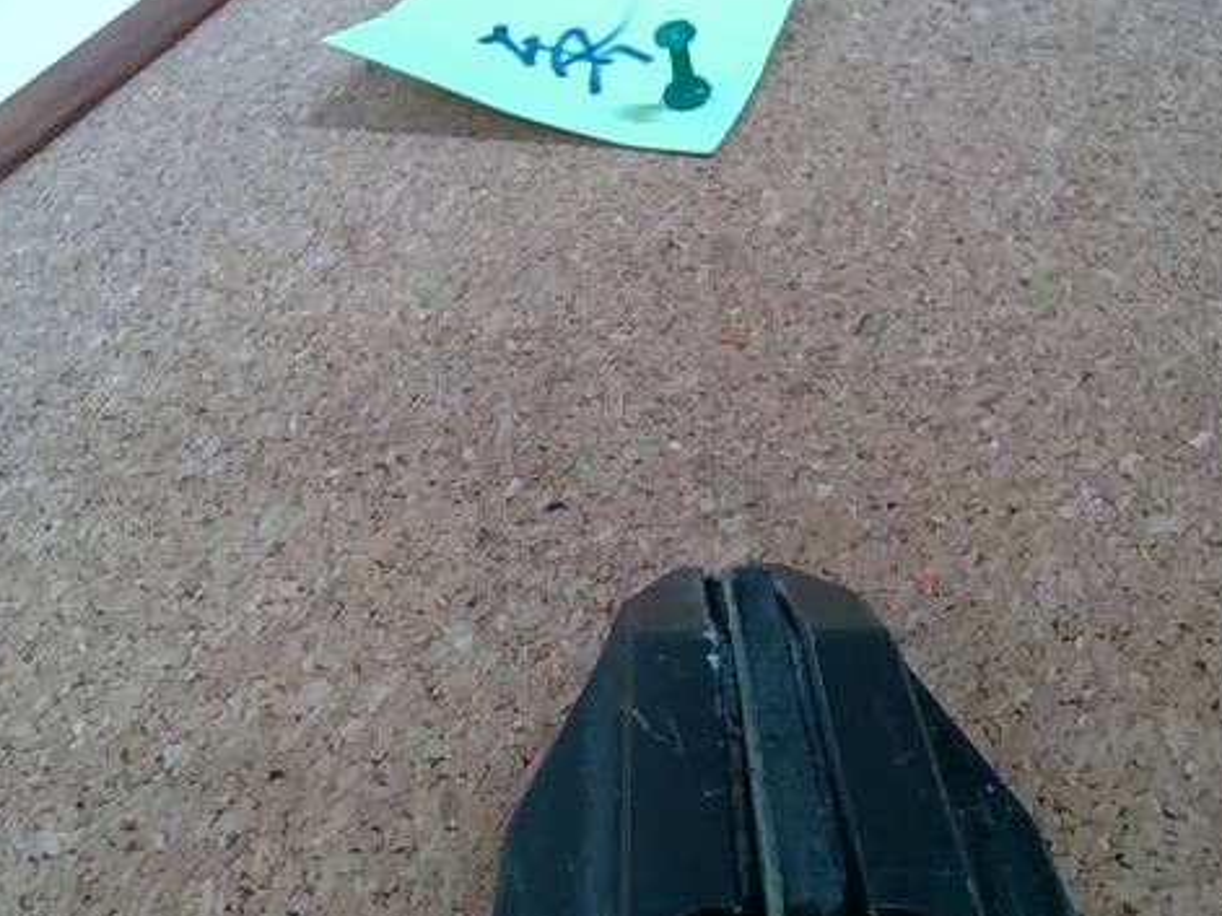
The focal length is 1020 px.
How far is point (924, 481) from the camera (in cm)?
11.7
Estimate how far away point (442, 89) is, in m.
0.184
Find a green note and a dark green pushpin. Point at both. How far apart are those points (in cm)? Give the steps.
Green note: at (548, 50), depth ≈ 18.5 cm
Dark green pushpin: at (686, 92), depth ≈ 17.1 cm
Gap in the image plane ≈ 2.8 cm
Depth gap = 18.5 − 17.1 = 1.4 cm
Straight-line distance = √(gap in the image plane² + depth gap²) = √(2.8² + 1.4²) = 3.1 cm
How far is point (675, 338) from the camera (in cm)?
13.7
